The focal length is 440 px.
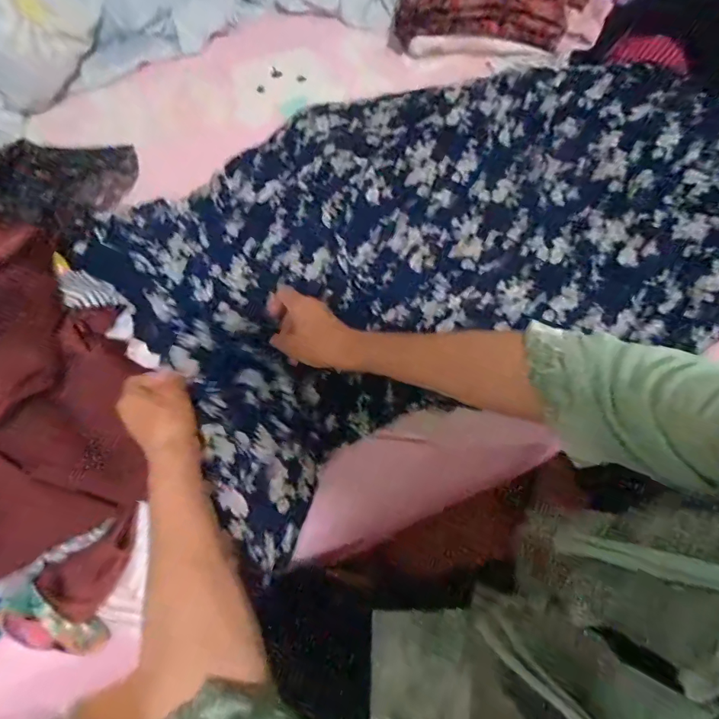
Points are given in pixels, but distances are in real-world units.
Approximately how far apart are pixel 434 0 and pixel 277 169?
0.38 meters

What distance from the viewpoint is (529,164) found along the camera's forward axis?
0.66 meters

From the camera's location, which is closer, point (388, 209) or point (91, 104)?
point (388, 209)

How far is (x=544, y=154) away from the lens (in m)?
0.66

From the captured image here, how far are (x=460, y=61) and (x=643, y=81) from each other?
29.1 centimetres

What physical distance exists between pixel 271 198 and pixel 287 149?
10.8 cm

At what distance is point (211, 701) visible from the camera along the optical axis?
25.3 centimetres

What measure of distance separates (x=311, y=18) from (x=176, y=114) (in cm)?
32.9

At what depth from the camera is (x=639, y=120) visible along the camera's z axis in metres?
0.63

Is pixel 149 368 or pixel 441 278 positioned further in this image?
pixel 441 278

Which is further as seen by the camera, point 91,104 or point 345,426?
point 91,104

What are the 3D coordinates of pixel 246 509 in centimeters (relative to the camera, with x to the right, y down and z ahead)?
(-12.9, 16.9, 49.8)

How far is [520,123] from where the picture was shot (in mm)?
681

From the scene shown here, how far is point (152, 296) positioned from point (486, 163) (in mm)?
518

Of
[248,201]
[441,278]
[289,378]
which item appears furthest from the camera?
[248,201]

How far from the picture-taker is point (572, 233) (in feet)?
2.01

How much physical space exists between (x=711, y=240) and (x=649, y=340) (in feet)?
0.48

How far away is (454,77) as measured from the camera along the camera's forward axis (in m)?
0.78

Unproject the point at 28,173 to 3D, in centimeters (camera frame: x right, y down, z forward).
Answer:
(-49.6, -27.9, 63.1)

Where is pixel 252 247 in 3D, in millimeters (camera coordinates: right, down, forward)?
(-157, -164, 625)

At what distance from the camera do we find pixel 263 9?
32.76 inches

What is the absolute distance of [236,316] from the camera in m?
0.57

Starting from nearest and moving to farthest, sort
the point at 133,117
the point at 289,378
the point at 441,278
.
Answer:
the point at 289,378
the point at 441,278
the point at 133,117
